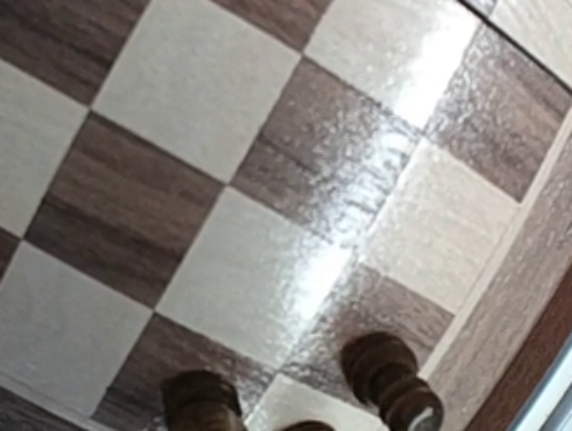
- From this vantage point, how far off is the spot at pixel (158,81)?
- 10.7cm
- Camera distance of the spot at pixel (158,296)?
- 11.6cm
- Quick one: depth of the spot at pixel (244,191)?
- 11.5cm
- Range to the spot at pixel (44,342)?
- 11.3cm
